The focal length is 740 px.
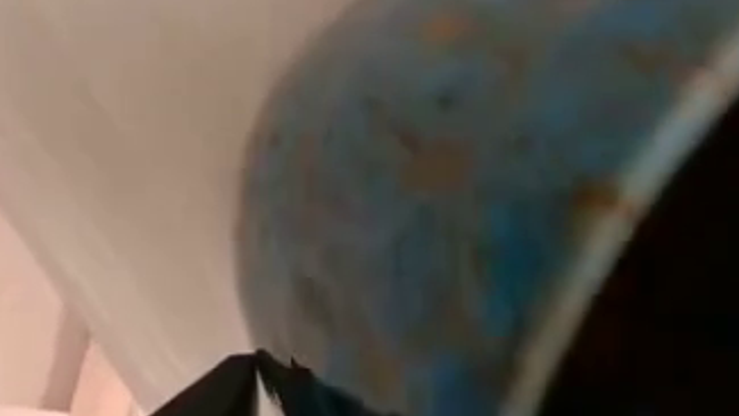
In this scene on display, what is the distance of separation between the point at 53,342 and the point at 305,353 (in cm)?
25.9

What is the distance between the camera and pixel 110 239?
160 mm

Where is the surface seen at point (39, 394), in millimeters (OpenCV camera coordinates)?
(-148, 83, 316)

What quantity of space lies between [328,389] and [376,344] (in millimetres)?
12

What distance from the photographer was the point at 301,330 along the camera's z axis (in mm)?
93

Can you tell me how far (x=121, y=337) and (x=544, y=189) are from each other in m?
0.130

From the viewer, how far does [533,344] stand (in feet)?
0.202

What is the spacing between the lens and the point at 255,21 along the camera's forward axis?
15.7 centimetres

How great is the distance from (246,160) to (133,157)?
2.5cm

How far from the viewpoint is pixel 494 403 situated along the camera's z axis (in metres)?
0.063

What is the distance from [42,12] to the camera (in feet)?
0.464

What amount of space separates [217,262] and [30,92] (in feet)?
0.180

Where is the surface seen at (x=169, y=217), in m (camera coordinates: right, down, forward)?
(-0.045, 0.002, 0.164)

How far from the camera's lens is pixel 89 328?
6.52 inches

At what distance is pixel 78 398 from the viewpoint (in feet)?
1.062

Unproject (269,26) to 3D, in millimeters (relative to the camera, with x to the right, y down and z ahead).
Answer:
(-22, -38, 158)

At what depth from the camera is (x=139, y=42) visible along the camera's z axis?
0.150 meters
